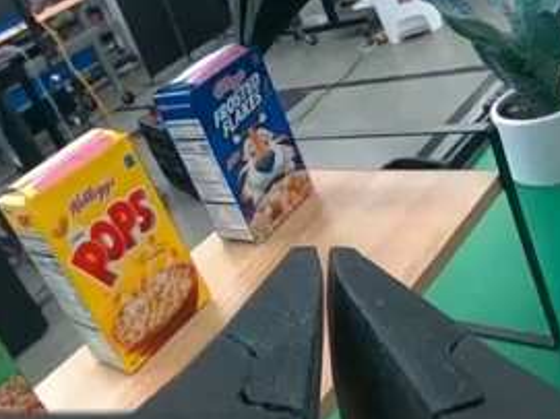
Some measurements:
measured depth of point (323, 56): 4.698 m
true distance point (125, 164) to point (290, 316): 0.322 m
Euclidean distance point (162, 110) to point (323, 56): 4.387 m
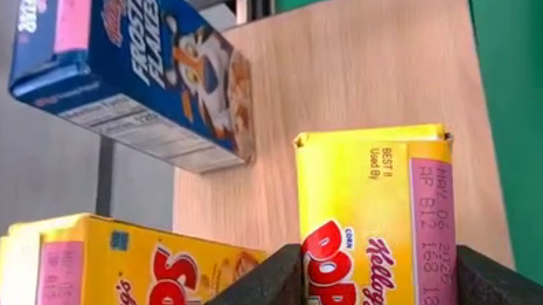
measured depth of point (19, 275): 0.148 m
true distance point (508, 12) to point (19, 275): 0.398 m
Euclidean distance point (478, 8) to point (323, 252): 0.373 m
